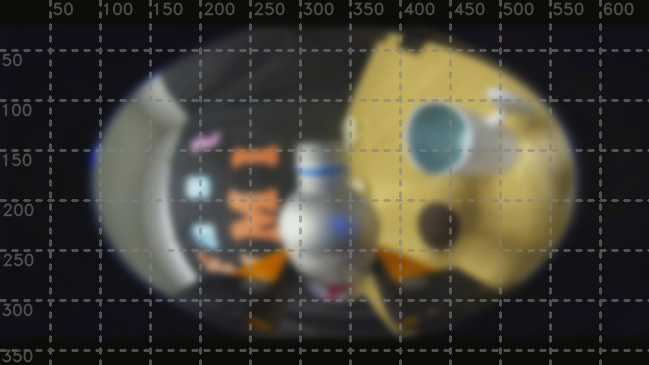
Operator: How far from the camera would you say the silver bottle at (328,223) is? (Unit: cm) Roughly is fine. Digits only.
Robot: 8
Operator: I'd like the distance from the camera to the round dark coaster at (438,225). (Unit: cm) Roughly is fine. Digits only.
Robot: 19
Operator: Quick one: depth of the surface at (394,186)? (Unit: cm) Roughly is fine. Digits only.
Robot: 33
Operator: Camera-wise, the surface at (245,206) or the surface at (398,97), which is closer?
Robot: surface at (398,97)
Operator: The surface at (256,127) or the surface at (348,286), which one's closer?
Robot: surface at (348,286)
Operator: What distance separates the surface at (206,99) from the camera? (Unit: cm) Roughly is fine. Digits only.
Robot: 65
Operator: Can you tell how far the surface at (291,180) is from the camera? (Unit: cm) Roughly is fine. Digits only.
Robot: 80
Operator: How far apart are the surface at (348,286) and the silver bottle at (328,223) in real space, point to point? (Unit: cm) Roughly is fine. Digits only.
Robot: 6
